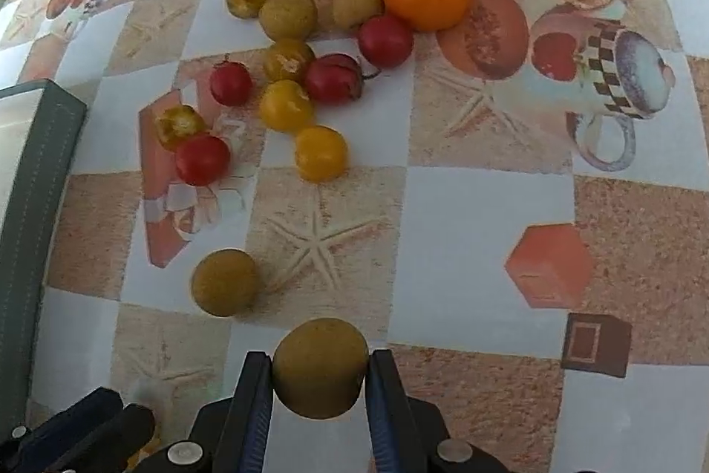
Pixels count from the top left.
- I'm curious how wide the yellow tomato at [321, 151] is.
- 0.020 metres
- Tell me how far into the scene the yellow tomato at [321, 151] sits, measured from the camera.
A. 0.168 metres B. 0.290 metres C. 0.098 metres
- A
